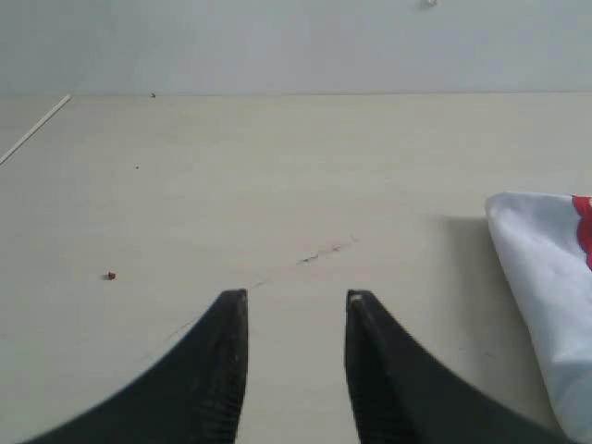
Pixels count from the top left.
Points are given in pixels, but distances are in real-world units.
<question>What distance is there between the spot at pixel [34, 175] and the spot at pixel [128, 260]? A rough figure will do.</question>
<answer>0.20 metres.</answer>
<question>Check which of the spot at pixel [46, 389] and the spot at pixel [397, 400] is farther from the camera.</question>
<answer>The spot at pixel [46, 389].</answer>
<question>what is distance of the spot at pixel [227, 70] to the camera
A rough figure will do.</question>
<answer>0.66 metres.</answer>
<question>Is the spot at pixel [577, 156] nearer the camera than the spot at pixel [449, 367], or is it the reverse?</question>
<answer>The spot at pixel [449, 367].</answer>
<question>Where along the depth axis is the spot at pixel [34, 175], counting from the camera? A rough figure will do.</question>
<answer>0.51 metres.</answer>
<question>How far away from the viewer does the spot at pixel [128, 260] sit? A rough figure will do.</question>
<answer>0.39 metres.</answer>
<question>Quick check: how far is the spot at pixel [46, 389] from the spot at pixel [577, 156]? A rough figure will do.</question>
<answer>0.55 metres.</answer>
